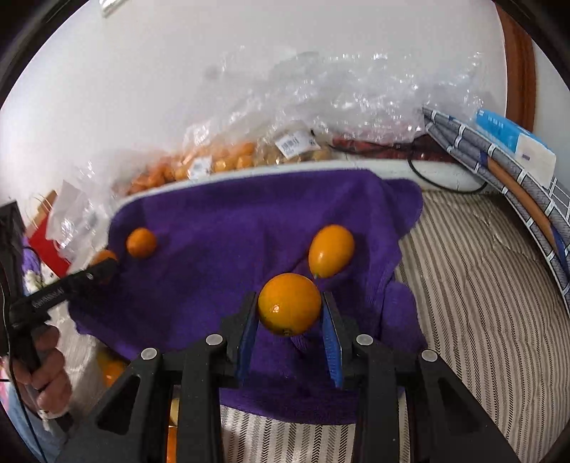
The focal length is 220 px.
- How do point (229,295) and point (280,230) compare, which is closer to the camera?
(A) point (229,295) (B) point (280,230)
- (A)
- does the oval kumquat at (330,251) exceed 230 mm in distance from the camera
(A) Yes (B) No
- (B)
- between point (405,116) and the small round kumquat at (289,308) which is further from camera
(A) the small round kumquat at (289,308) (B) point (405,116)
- (B)
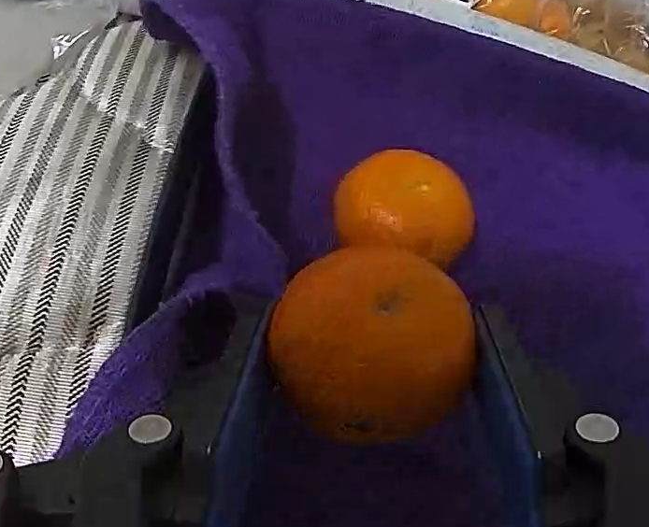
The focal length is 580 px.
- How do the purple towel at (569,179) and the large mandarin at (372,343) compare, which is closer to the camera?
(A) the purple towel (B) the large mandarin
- (B)
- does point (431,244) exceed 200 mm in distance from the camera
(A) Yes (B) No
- (B)
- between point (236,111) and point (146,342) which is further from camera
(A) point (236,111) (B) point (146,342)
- (A)
